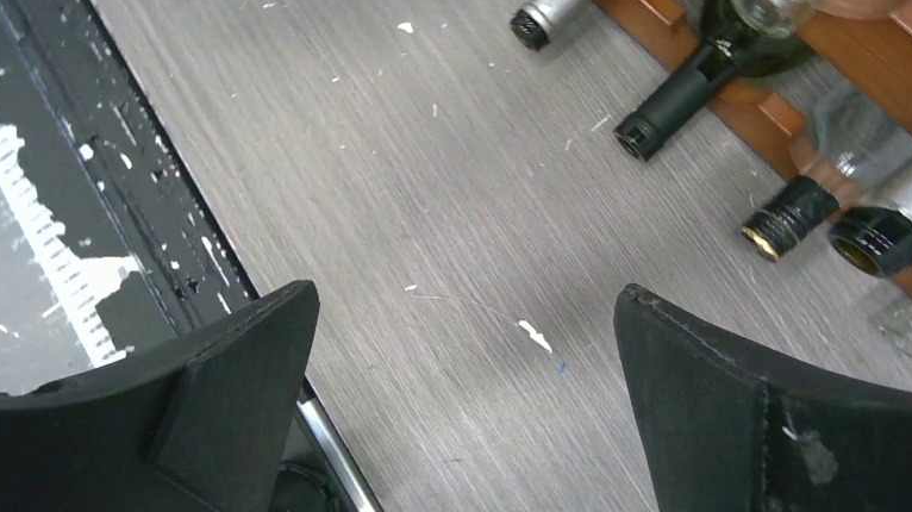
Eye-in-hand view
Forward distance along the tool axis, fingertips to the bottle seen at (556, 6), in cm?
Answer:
23 cm
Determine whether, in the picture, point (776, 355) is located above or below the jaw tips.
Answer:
below
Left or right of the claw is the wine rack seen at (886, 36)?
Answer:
right
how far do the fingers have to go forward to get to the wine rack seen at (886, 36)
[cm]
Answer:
10 cm
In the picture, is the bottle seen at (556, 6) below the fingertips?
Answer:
no
